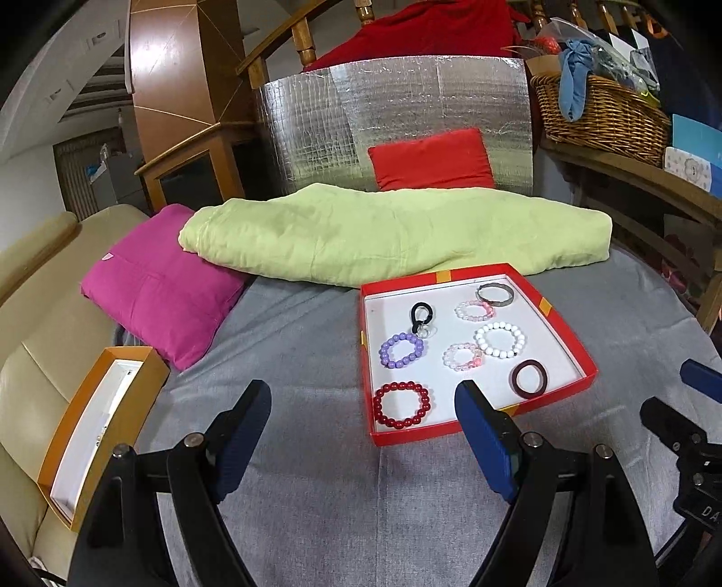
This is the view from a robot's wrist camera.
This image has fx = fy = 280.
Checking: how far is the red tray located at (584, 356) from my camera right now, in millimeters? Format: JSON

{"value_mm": 246}

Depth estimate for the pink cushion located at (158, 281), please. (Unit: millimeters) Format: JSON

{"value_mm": 430}

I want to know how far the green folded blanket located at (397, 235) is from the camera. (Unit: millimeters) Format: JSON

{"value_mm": 468}

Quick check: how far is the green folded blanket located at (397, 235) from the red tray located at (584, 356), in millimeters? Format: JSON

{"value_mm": 352}

